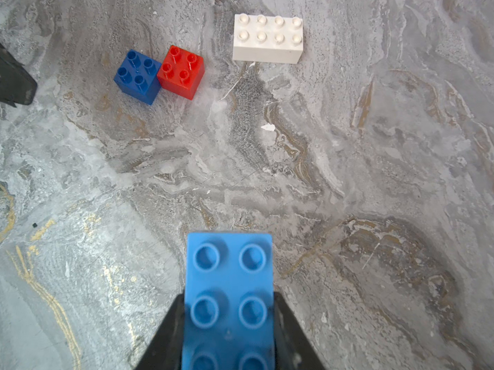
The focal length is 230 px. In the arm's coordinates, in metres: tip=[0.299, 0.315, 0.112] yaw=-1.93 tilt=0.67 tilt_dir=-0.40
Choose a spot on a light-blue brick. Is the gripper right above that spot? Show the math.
Light-blue brick: at (229, 305)
Spot straight below the gripper: (231, 308)
Offset right in the image ≈ -0.001 m
Offset up in the image ≈ 0.006 m
Image right, in the arm's axes = (cos(yaw), sin(yaw)) = (cos(-1.93), sin(-1.93)) = (-0.352, -0.936)
Image up, in the arm's axes = (-sin(yaw), cos(yaw)) = (0.936, -0.352)
Move = offset right × image right + offset up × image up = -0.001 × (-0.352, -0.936) + 0.006 × (0.936, -0.352) = (0.006, -0.001) m
Target = tip + move = (0.299, 0.315) + (0.006, -0.001) = (0.305, 0.314) m
Length of the move = √(0.006² + (-0.001)²) = 0.006 m
Lined up (within 0.02 m)? 0.006 < 0.02, so yes
